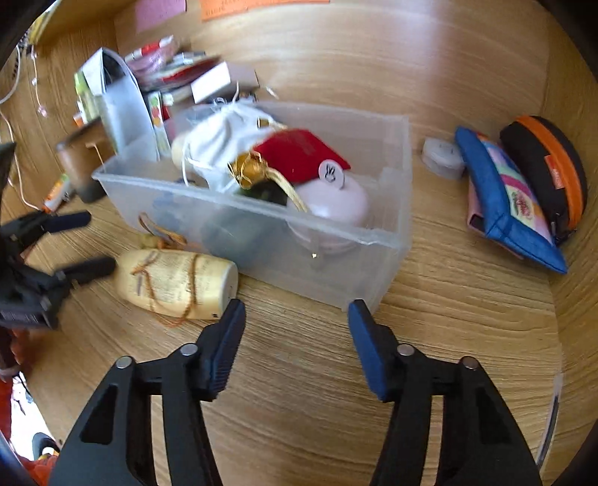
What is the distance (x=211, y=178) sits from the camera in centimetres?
17.7

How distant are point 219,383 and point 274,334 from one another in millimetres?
73

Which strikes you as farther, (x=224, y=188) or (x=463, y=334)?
(x=224, y=188)

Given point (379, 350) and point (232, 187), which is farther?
point (232, 187)

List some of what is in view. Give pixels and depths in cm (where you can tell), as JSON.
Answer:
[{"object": "cream bottle", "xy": [176, 284], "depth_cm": 12.9}, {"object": "white pouch", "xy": [221, 140], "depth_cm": 17.0}, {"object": "bare wooden desk", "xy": [299, 430], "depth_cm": 9.5}, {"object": "clear bin", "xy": [389, 239]}]

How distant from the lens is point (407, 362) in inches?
2.59

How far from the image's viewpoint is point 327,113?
7.52 inches

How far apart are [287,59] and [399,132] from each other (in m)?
0.21

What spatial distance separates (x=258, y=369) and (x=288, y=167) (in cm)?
12.9

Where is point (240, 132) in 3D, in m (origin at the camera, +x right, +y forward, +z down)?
(-0.048, 0.178, -0.101)

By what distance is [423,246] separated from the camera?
0.17 m

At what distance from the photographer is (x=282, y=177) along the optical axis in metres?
0.14

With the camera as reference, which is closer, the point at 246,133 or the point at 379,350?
the point at 379,350

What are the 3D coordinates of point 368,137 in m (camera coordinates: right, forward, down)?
(0.070, 0.194, -0.107)

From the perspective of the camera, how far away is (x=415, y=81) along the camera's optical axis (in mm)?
211

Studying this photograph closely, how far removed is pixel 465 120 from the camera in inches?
8.48

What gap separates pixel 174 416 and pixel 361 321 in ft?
0.27

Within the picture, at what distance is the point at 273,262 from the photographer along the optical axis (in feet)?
0.41
